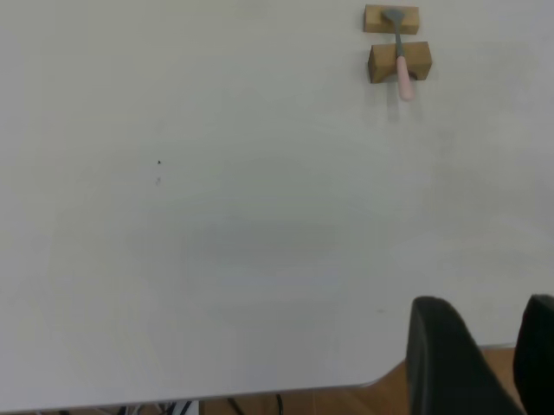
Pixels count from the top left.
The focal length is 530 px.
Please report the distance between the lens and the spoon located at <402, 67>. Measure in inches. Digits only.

22.0

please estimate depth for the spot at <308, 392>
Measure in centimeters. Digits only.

45.7

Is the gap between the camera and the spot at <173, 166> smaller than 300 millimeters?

No.

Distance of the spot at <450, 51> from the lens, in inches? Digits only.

24.1

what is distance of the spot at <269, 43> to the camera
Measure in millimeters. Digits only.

620

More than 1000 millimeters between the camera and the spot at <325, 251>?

No.

